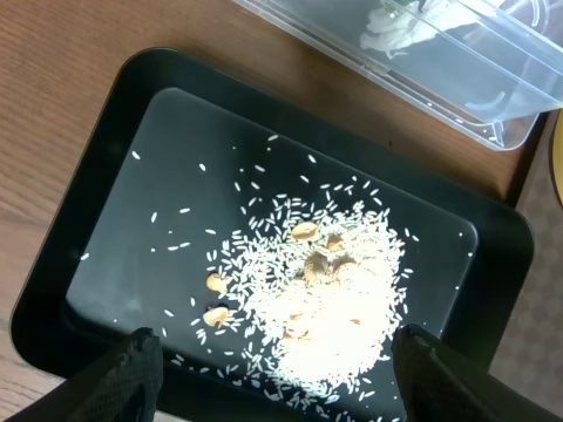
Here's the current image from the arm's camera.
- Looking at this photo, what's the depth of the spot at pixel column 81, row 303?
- about 0.236 metres
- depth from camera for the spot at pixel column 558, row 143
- about 0.272 metres
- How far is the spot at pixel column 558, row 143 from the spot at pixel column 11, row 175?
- about 0.367 metres
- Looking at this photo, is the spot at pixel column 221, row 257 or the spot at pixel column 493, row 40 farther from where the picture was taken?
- the spot at pixel column 221, row 257
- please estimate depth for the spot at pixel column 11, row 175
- about 0.229 metres
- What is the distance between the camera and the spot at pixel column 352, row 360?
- about 0.261 metres
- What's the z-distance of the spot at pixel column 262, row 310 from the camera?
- about 0.251 metres
